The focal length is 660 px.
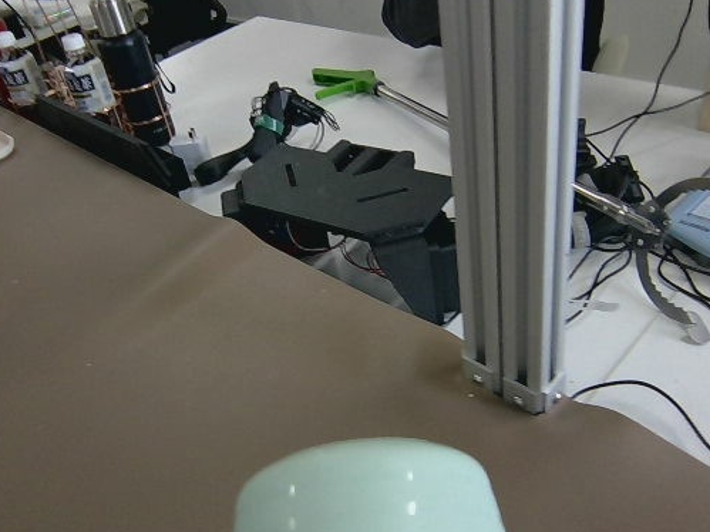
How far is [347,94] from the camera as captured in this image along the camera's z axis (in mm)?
1169

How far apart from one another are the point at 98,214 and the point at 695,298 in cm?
66.4

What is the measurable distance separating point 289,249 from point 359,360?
28.6 centimetres

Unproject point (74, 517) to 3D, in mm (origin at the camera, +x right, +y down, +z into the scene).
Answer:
(-198, 178, 454)

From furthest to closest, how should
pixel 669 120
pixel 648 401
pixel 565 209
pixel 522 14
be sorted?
pixel 669 120, pixel 648 401, pixel 565 209, pixel 522 14

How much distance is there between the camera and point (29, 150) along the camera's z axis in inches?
38.02

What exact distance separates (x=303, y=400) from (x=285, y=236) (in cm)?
29.0

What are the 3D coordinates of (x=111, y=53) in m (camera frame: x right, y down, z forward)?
(-0.385, -0.336, 1.027)

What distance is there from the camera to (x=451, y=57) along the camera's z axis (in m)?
0.349

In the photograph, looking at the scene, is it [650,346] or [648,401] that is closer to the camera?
[648,401]

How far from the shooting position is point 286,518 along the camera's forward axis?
4.50 inches

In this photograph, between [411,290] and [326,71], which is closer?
[411,290]

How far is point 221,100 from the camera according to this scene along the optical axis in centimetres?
124.3

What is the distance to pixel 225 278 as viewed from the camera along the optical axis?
643mm

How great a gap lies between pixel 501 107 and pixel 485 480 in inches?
10.13

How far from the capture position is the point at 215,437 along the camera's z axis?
1.607ft

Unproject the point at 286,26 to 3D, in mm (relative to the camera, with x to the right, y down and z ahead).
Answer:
(-159, -556, 1527)

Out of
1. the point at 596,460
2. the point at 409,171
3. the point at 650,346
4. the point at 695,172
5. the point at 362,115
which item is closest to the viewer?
the point at 596,460

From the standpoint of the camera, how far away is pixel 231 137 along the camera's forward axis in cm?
110.7

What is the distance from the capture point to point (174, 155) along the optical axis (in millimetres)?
969

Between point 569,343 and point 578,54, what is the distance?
0.386m

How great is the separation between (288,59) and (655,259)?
0.890m
